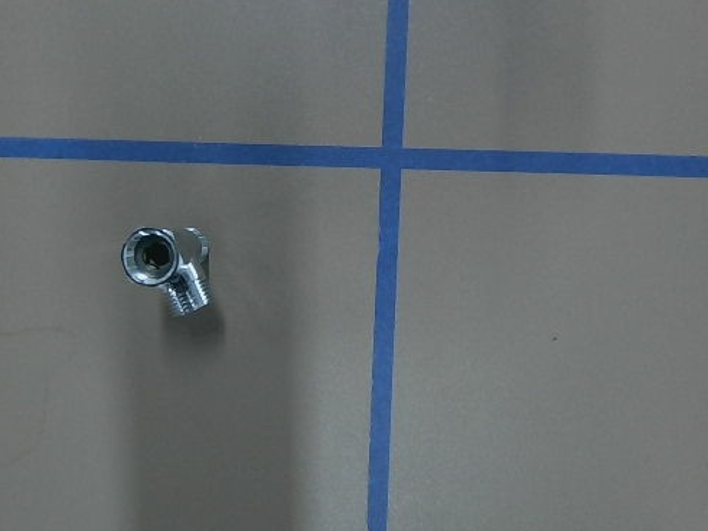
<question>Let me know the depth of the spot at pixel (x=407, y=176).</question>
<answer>about 32.0 centimeters</answer>
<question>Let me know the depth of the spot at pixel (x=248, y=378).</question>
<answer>about 33.1 centimeters</answer>
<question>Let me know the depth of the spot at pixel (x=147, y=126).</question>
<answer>about 32.2 centimeters</answer>
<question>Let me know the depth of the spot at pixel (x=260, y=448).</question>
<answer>about 33.4 centimeters</answer>
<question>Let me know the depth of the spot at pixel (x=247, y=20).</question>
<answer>about 31.6 centimeters</answer>
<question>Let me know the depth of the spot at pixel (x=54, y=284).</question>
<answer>about 33.1 centimeters</answer>
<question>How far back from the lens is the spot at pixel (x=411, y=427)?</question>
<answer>about 33.1 centimeters</answer>
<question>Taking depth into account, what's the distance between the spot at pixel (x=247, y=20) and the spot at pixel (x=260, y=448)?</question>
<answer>about 21.0 centimeters</answer>
